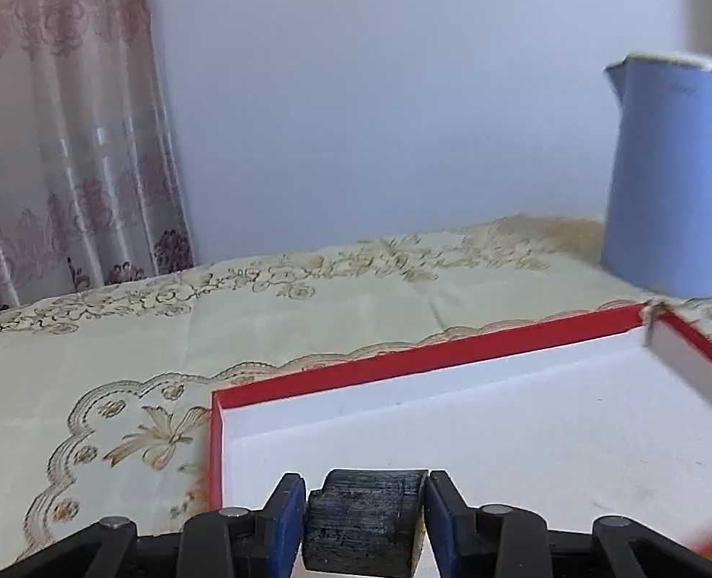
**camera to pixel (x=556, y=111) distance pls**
I'd say 1.055 m.

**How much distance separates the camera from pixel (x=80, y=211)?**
Around 1.050 m.

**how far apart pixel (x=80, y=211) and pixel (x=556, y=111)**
Roughly 1.026 m in a straight line.

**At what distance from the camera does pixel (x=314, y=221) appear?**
Depth: 1.279 m.

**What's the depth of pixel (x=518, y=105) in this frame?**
Looks like 1.074 m.

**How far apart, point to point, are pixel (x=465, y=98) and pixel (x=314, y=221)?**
It comes to 0.451 m.

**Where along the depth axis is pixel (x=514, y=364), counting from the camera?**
About 0.345 m.

